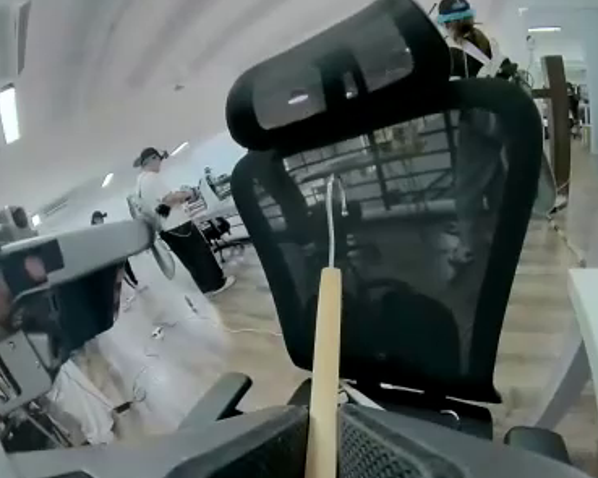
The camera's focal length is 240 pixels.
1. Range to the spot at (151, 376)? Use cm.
169.1
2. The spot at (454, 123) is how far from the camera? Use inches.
11.1
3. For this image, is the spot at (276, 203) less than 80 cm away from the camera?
Yep.
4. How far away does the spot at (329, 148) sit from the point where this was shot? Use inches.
15.8
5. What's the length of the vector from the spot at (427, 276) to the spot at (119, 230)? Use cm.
38.0
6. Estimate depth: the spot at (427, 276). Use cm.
34.8
